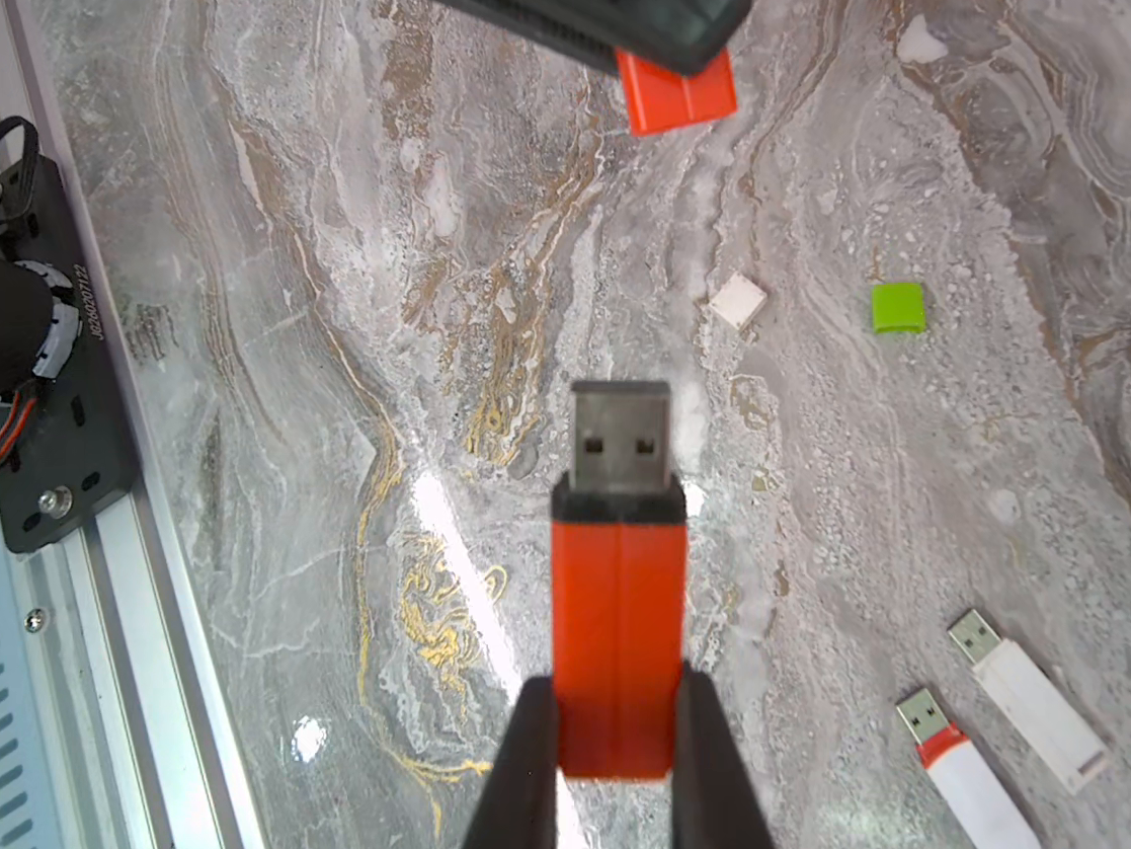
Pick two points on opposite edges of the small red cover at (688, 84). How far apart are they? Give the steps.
Actual size ≈ 1.7 cm
Endpoints: (624, 95), (733, 78)
Size in pixels = √((733 - 624)² + (95 - 78)²) = 110 px
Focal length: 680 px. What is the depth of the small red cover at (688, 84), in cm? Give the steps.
Depth = focal length × actual size / size in pixels = 680 × 1.7 / 110 = 10.5 cm
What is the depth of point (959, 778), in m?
0.220
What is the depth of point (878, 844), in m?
0.227
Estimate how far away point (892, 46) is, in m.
0.290
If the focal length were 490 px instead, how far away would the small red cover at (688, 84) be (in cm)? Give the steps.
Depth = focal length × actual size / size in pixels = 490 × 1.7 / 110 = 7.6 cm
